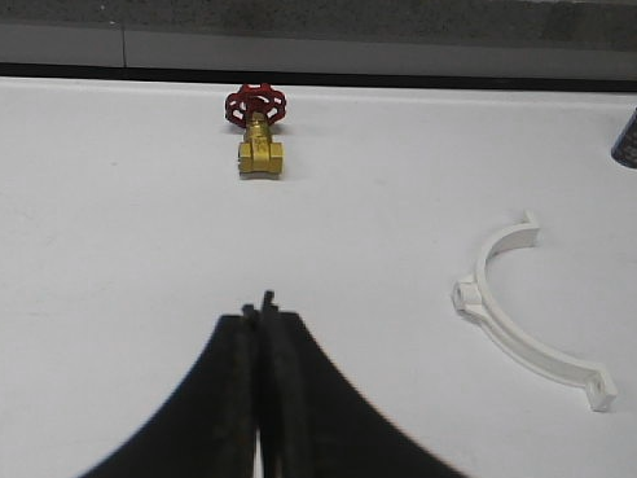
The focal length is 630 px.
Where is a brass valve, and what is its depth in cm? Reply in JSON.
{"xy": [255, 108], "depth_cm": 52.7}
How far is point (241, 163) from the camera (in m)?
0.50
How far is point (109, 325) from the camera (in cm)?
39.7
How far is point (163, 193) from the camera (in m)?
0.49
